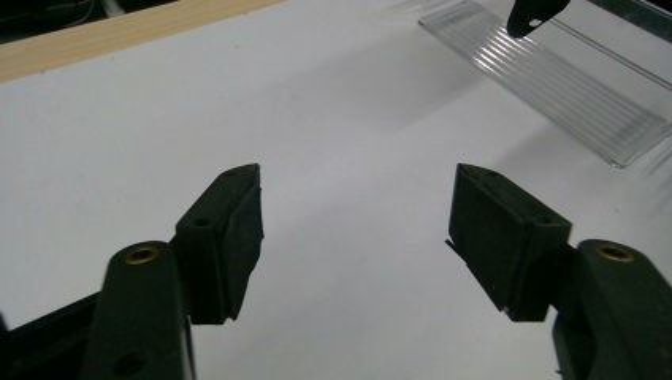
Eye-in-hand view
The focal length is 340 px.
1. Is the camera more than 0.16 meters away from the spot at (588, 339)? Write 1 for yes and 0 for no.
0
2. The spot at (446, 102) and the spot at (320, 339): which one is nearer to the camera?
The spot at (320, 339)
3. how about the spot at (297, 173), is it farther than 0.1 meters from the camera
Write 1 for yes and 0 for no.
1
4. I want to know how far the spot at (320, 339) is from the spot at (297, 173). Give it in m. Round it.
0.12 meters
5. Give me the depth of the spot at (75, 117). Give it in m. Round it.
0.28 meters
6. 0.1 meters: is the spot at (32, 276) farther than that from the camera? Write 1 for yes and 0 for no.
1
7. Could you work out the distance between the spot at (408, 211) and the spot at (32, 276) in m? Round it.
0.24 meters
